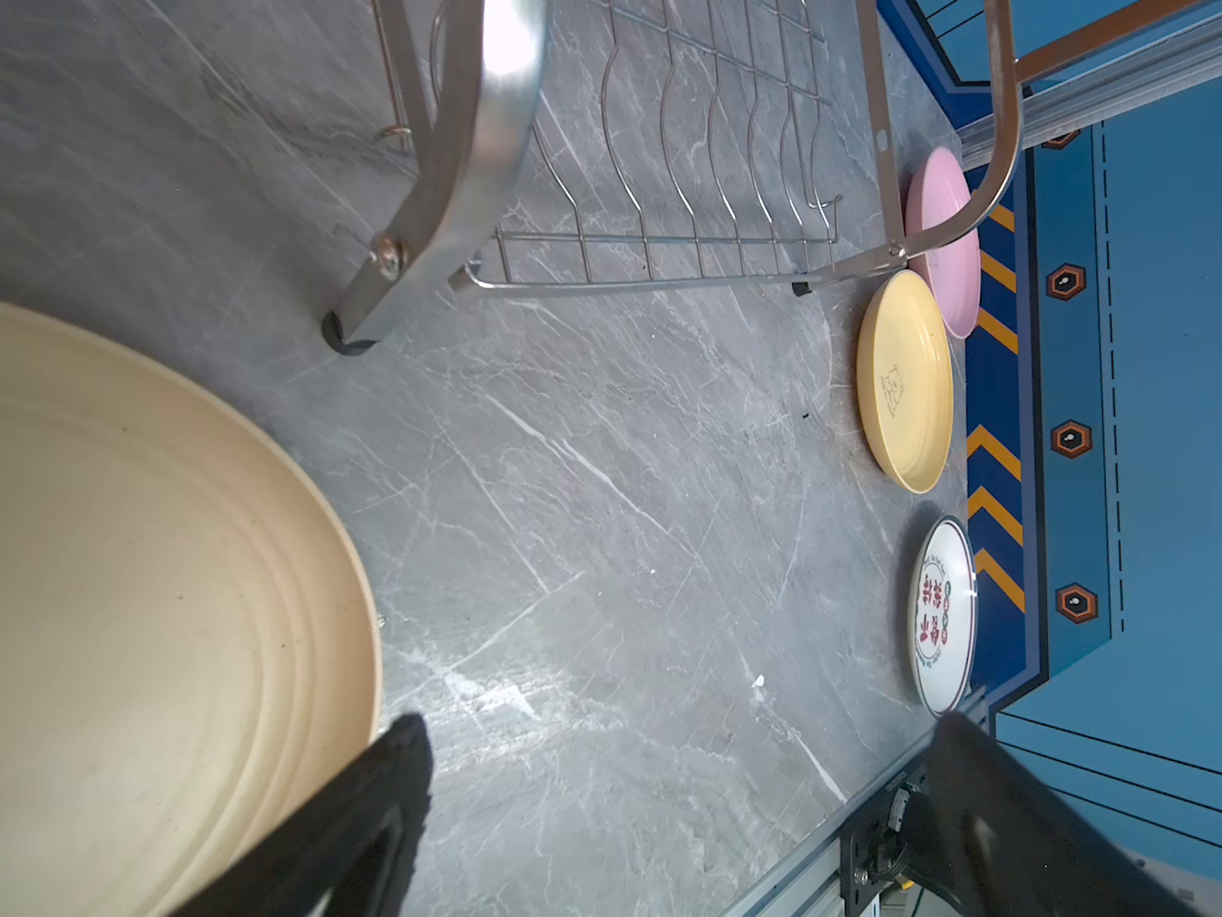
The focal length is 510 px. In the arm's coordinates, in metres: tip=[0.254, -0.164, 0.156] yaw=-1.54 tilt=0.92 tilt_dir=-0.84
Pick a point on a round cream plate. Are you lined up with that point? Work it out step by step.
Round cream plate: at (176, 670)
Going straight down, the gripper lands at: (403, 615)
Error right in the image ≈ -0.061 m
Error up in the image ≈ -0.005 m
Image right, in the arm's axes = (cos(yaw), sin(yaw)) = (cos(-1.54), sin(-1.54)) = (0.031, -1.000)
Image up, in the arm's axes = (-sin(yaw), cos(yaw)) = (1.000, 0.031)
Move = error right × image right + error up × image up = -0.061 × (0.031, -1.000) + (-0.005) × (1.000, 0.031) = (-0.007, 0.061) m
New position = tip + move = (0.254, -0.164) + (-0.007, 0.061) = (0.247, -0.103) m
Distance to move = √((-0.007)² + 0.061²) = 0.061 m
Lined up (within 0.02 m)? 0.061 ≥ 0.02, so no
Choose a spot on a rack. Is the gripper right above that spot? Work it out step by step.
Rack: at (440, 246)
Going straight down, the gripper lands at: (403, 615)
Error right in the image ≈ -0.029 m, after correcting for the viewing angle (in raw pixels, the point is right of the landing spot)
Error up in the image ≈ 0.092 m
Image right, in the arm's axes = (cos(yaw), sin(yaw)) = (cos(-1.54), sin(-1.54)) = (0.031, -1.000)
Image up, in the arm's axes = (-sin(yaw), cos(yaw)) = (1.000, 0.031)
Move = error right × image right + error up × image up = -0.029 × (0.031, -1.000) + 0.092 × (1.000, 0.031) = (0.091, 0.032) m
New position = tip + move = (0.254, -0.164) + (0.091, 0.032) = (0.345, -0.132) m
Distance to move = √(0.091² + 0.032²) = 0.096 m
Lined up (within 0.02 m)? 0.096 ≥ 0.02, so no
